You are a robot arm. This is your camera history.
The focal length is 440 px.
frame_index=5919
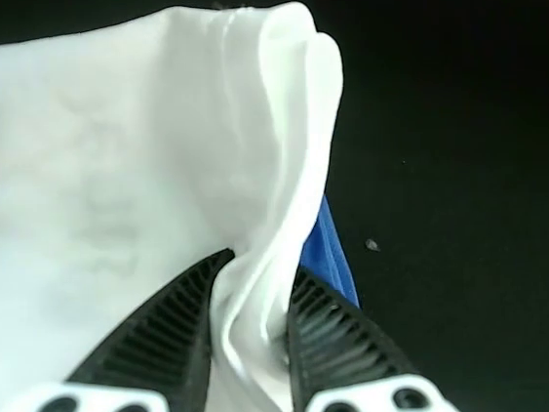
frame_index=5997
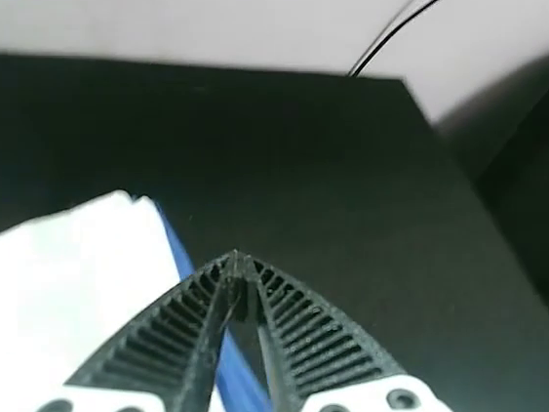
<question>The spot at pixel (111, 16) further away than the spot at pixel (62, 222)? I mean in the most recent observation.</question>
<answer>Yes</answer>
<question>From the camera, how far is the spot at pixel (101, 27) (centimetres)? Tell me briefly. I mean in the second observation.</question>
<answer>Its depth is about 28.1 cm.</answer>
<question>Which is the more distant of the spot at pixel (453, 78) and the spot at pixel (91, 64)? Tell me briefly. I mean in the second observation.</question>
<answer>The spot at pixel (453, 78) lies farther out.</answer>
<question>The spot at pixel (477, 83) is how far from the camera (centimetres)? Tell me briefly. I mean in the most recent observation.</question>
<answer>Roughly 46.5 cm from the viewpoint.</answer>
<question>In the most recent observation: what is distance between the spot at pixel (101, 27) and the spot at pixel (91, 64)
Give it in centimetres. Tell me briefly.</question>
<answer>About 2.6 cm apart.</answer>
